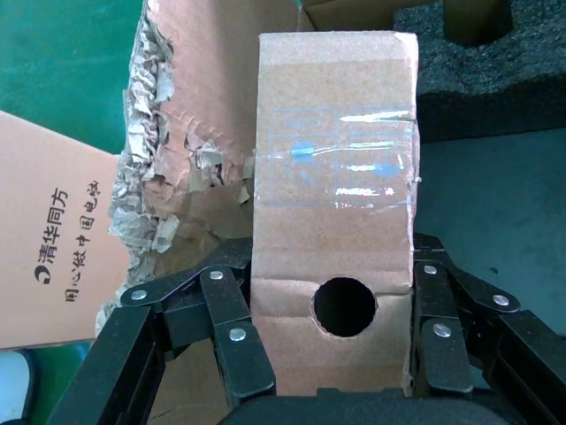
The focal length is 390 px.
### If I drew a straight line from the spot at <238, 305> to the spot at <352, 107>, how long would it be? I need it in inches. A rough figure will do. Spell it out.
Three inches

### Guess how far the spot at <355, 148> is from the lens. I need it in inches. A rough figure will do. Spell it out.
Five inches

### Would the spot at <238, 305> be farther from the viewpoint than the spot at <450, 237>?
No

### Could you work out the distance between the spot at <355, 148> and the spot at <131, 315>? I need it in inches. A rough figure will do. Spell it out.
Three inches

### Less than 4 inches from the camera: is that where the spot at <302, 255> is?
No

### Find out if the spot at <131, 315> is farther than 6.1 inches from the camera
No

